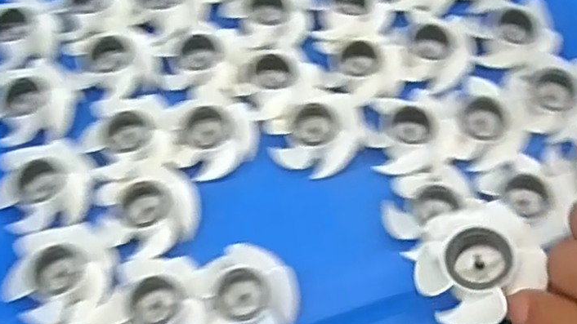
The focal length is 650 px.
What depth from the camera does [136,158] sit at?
313mm

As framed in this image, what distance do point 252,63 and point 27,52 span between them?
12.0cm

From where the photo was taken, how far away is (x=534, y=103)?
0.31 m

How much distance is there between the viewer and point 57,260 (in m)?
0.30

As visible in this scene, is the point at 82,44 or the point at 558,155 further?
the point at 82,44

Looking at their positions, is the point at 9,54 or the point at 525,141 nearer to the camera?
the point at 525,141

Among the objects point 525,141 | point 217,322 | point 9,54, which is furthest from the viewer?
point 9,54

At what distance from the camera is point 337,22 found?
13.36 inches

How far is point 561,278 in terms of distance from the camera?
0.20m

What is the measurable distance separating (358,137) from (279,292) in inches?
3.27

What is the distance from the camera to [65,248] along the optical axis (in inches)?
11.77

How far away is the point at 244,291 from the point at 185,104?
0.311ft

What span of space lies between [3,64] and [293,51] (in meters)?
0.15

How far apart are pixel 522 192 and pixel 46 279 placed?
0.22 m

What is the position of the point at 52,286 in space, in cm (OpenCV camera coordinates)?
(-10.5, 5.5, 29.8)

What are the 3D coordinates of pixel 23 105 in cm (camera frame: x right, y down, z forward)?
(-13.2, -2.8, 32.9)

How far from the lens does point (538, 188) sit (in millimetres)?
297

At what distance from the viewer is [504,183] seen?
0.29 meters

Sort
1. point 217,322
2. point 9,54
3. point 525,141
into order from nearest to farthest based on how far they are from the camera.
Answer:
1. point 217,322
2. point 525,141
3. point 9,54

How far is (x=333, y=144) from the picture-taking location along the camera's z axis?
1.017 feet

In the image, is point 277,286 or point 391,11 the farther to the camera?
point 391,11

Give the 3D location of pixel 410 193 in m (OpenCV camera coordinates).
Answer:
(0.056, 0.014, 0.296)
